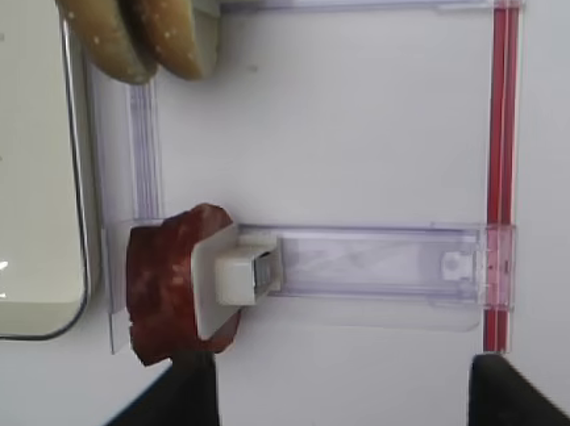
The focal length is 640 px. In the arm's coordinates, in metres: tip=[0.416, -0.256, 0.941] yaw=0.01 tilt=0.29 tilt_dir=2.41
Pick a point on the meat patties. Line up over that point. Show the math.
Meat patties: pixel (163, 289)
Going straight down, the gripper lands at: (425, 229)
Offset right in the image ≈ -0.095 m
Offset up in the image ≈ -0.016 m
Image right, in the arm's axes = (cos(yaw), sin(yaw)) = (cos(0.01), sin(0.01)) = (1.000, 0.010)
Image up, in the arm's axes = (-sin(yaw), cos(yaw)) = (-0.010, 1.000)
Move = offset right × image right + offset up × image up = -0.095 × (1.000, 0.010) + (-0.016) × (-0.010, 1.000) = (-0.095, -0.017) m
Target = tip + move = (0.416, -0.256) + (-0.095, -0.017) = (0.321, -0.273) m
Length of the move = √((-0.095)² + (-0.017)²) = 0.097 m
Lined up before moving (within 0.02 m)? 0.097 ≥ 0.02, so no
